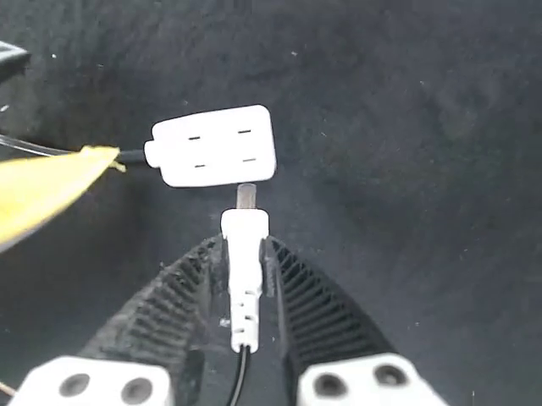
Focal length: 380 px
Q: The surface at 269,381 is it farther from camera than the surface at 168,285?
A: yes
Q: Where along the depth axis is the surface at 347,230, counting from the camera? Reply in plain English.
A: The surface at 347,230 sits 19.3 centimeters from the camera.
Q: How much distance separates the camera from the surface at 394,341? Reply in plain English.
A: The surface at 394,341 appears at a camera distance of 21.4 centimeters.
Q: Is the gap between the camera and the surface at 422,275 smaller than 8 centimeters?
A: no
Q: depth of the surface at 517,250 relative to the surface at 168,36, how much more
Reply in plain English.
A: Compared with the surface at 168,36, the surface at 517,250 is farther from the lens by 3.3 centimeters.
